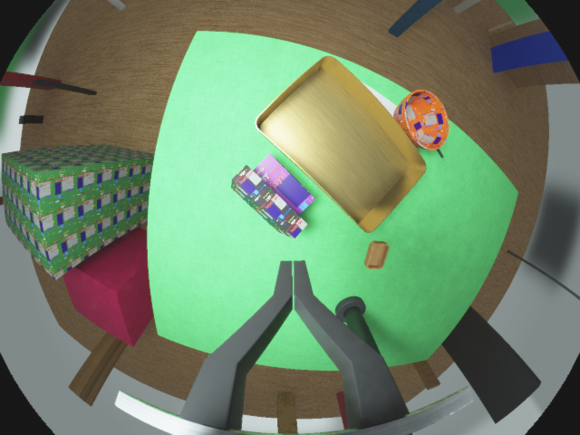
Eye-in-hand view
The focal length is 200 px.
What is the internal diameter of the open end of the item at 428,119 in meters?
~0.128 meters

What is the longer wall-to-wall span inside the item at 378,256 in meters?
~0.064 meters

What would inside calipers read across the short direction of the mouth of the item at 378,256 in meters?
~0.043 meters

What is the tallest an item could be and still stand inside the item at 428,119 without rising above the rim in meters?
~0.071 meters

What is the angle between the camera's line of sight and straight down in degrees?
~17 degrees

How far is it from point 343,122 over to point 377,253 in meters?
~0.329 meters

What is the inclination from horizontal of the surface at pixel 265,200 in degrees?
~20 degrees

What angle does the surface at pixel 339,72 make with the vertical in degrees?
~0 degrees

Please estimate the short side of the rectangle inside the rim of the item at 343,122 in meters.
~0.203 meters

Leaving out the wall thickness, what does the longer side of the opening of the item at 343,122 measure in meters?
~0.310 meters

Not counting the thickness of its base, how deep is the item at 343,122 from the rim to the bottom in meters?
~0.066 meters

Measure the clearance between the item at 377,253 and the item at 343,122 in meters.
~0.066 meters

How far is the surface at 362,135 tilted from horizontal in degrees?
~0 degrees

